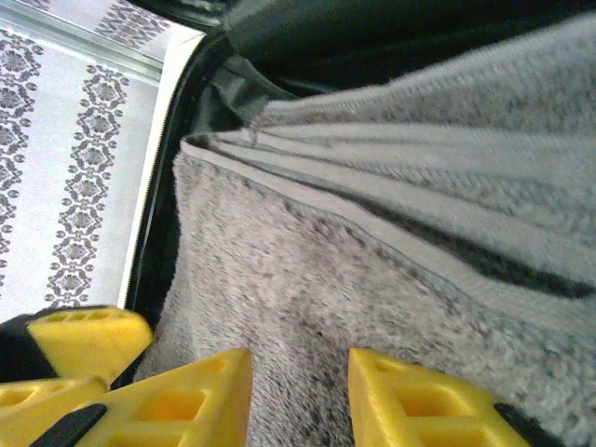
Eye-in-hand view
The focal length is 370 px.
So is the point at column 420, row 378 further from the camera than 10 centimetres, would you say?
no

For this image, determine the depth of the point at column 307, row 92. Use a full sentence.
The point at column 307, row 92 has a depth from the camera of 22.1 centimetres.

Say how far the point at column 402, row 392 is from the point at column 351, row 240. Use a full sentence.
A string stretched from the point at column 402, row 392 to the point at column 351, row 240 would measure 4.4 centimetres.

